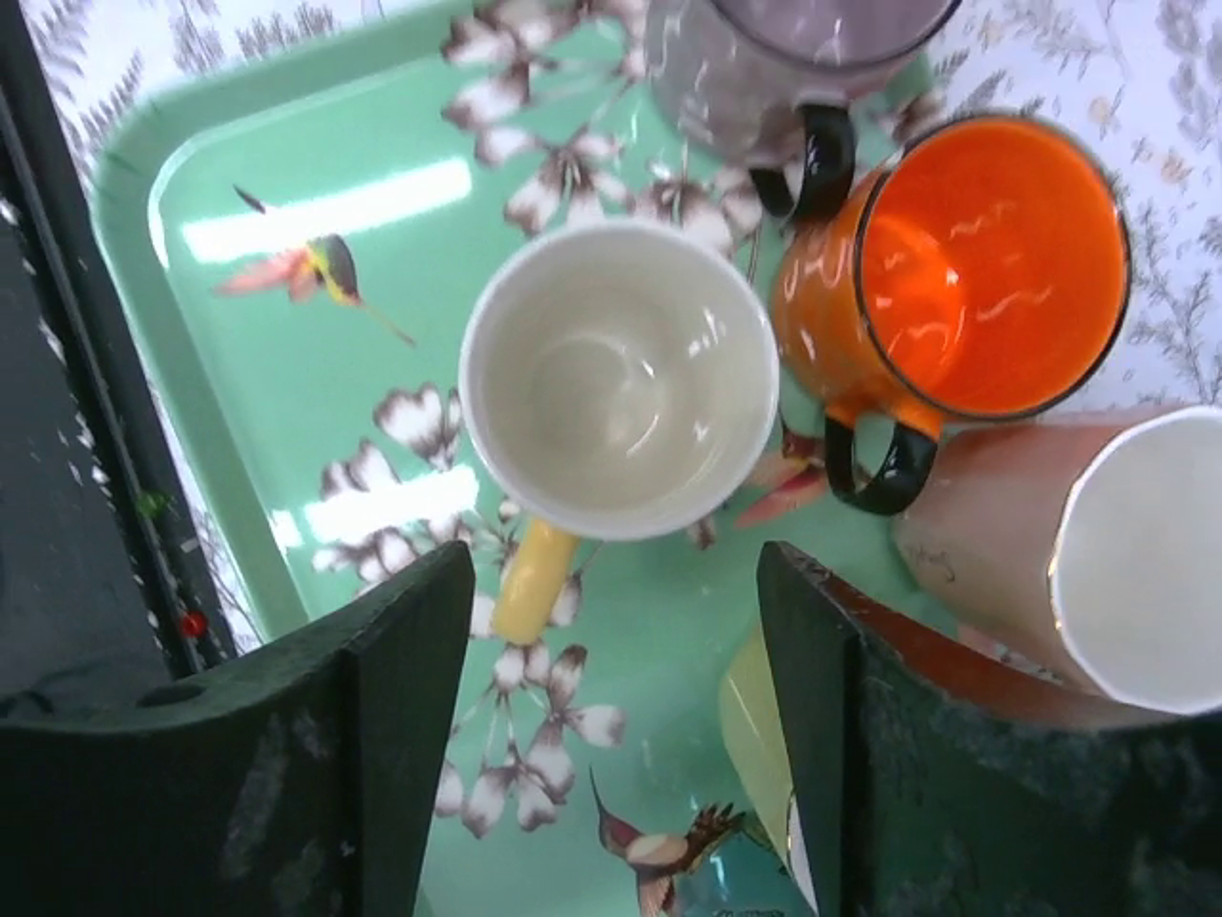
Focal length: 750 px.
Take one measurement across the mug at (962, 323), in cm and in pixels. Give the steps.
Real span ≈ 8.3 cm
Opposite edges: (864, 181), (1027, 417)
Span in the image = sqrt((1027 - 864)^2 + (417 - 181)^2) = 287 px
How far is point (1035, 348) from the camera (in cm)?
24.5
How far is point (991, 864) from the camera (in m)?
0.06
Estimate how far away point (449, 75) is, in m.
0.28
